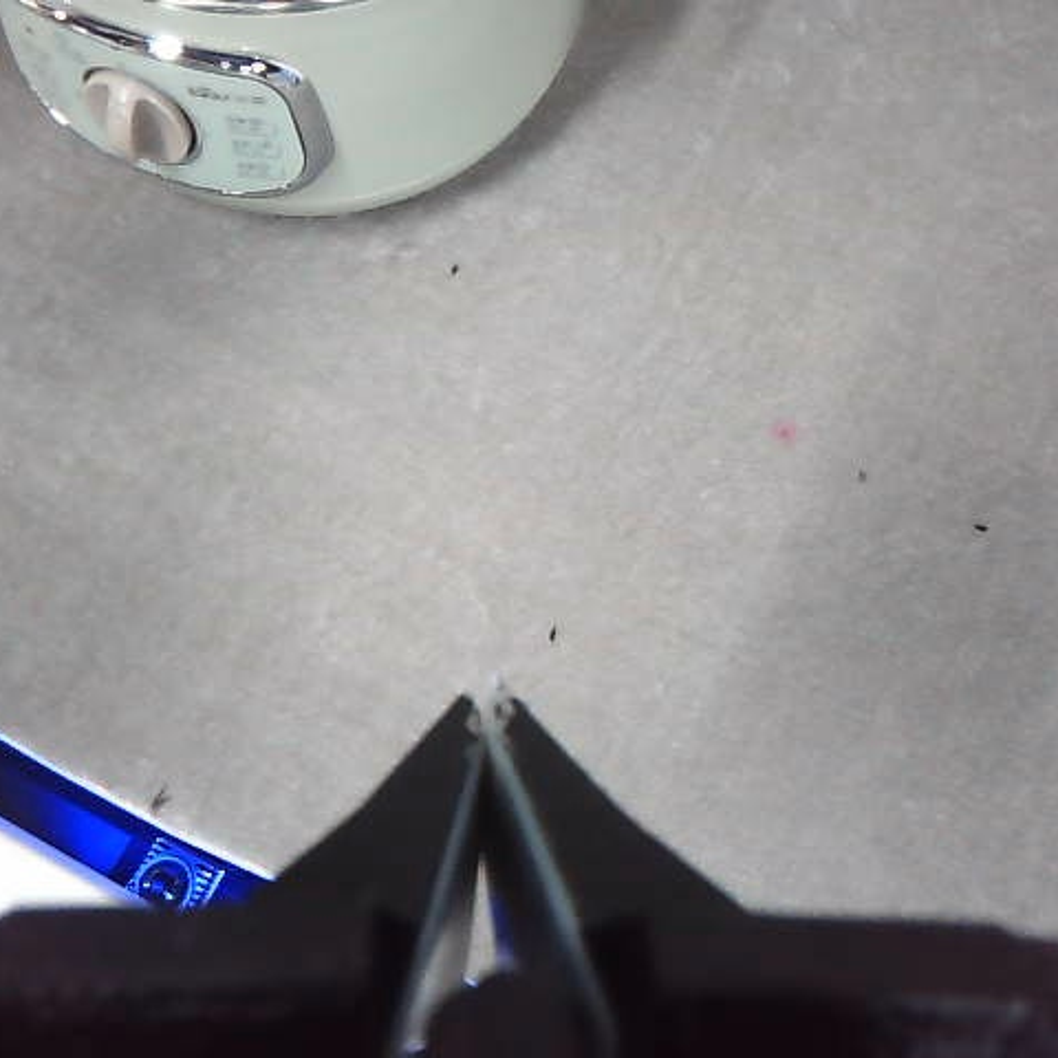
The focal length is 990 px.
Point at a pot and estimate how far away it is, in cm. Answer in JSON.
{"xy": [292, 100], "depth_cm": 34.0}
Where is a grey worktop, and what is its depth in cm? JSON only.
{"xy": [832, 331], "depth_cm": 44.3}
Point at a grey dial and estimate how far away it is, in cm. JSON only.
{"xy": [137, 115], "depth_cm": 34.3}
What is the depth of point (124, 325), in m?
0.428
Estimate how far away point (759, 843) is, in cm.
38.9
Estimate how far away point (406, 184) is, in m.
0.408
